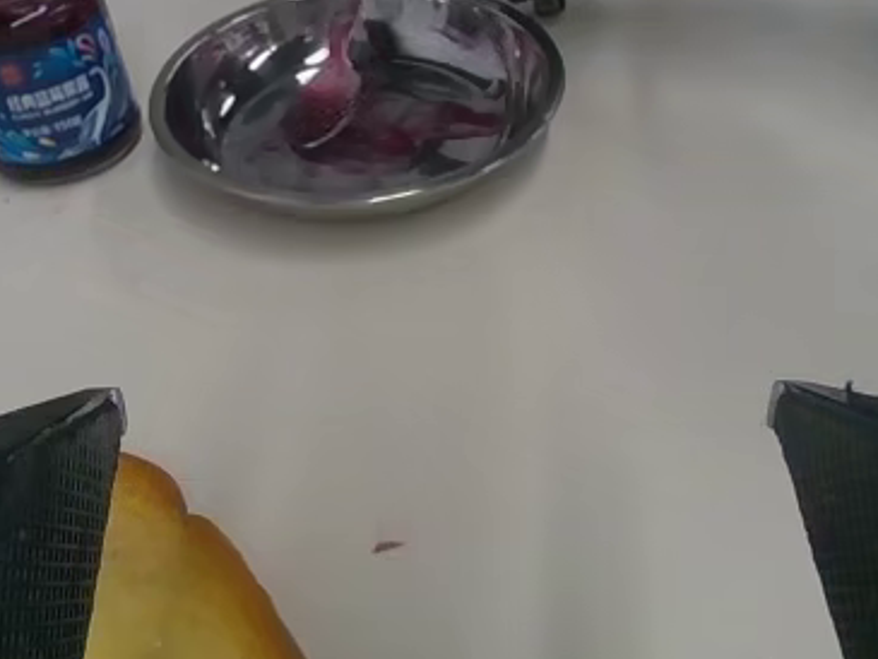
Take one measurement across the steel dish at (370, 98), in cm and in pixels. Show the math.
Actual size: about 13.6 cm
Opposite edges: (150, 98), (561, 98)
Size in the image = 561 - 150 = 411 px
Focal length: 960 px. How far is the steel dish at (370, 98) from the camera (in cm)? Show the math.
Depth = focal length * actual size / size in the image = 960 * 13.6 / 411 = 31.8 cm
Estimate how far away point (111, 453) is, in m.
0.103
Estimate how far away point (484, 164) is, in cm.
28.5
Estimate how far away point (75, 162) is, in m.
0.324
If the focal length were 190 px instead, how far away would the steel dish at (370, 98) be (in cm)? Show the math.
Depth = focal length * actual size / size in the image = 190 * 13.6 / 411 = 6.3 cm
